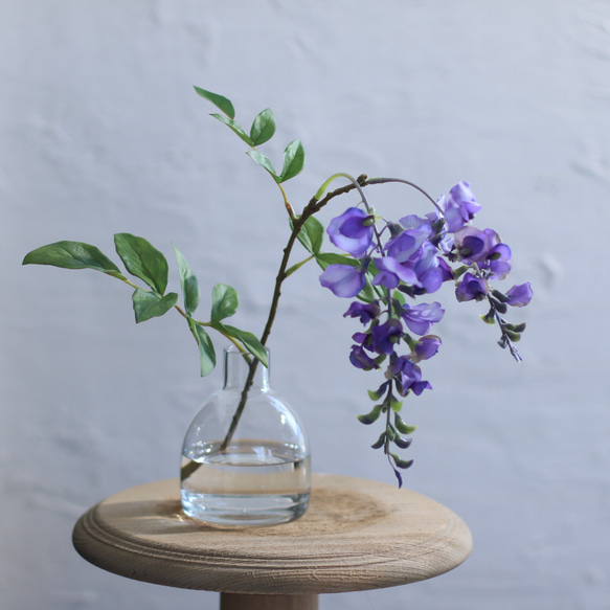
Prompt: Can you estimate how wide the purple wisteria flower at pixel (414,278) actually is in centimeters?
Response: 14.9

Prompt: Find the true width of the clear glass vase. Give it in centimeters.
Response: 10.4

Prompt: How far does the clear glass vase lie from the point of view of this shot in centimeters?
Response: 90.8

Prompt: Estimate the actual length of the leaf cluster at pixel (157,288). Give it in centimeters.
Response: 19.4

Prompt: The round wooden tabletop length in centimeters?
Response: 30.9

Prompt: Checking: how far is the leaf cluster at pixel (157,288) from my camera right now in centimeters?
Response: 89.2

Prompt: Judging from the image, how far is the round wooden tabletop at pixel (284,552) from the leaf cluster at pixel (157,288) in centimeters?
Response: 23.3

